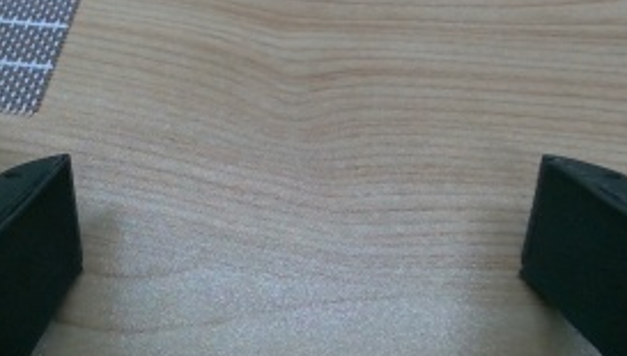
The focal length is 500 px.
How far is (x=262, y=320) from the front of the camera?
9.6 cm

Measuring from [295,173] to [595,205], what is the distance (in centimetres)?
5.5

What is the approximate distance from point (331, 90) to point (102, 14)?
6.2cm

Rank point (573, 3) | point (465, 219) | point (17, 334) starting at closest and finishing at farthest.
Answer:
point (17, 334)
point (465, 219)
point (573, 3)

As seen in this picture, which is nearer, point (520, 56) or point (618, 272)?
point (618, 272)

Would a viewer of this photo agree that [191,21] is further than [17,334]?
Yes

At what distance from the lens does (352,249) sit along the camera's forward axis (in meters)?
0.103

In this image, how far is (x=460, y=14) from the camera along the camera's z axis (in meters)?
0.131

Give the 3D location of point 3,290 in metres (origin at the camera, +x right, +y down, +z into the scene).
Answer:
(-0.041, 0.015, 0.062)

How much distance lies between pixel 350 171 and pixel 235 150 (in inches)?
1.00

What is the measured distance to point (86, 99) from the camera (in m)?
0.111

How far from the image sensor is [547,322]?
0.102 metres

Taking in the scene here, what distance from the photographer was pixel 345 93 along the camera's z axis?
11.8 cm

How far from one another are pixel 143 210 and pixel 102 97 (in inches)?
1.20

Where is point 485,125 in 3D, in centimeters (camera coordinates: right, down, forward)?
(3.9, -1.2, 11.8)

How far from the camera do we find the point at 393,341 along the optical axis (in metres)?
0.097

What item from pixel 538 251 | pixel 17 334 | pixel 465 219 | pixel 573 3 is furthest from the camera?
pixel 573 3

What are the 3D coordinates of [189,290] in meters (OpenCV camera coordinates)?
(-0.024, 0.022, 0.096)

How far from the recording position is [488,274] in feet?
0.341

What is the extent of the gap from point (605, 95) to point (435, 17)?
44mm

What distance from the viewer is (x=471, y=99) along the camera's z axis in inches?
4.75

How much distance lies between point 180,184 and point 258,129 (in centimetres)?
2.1

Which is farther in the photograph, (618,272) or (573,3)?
(573,3)
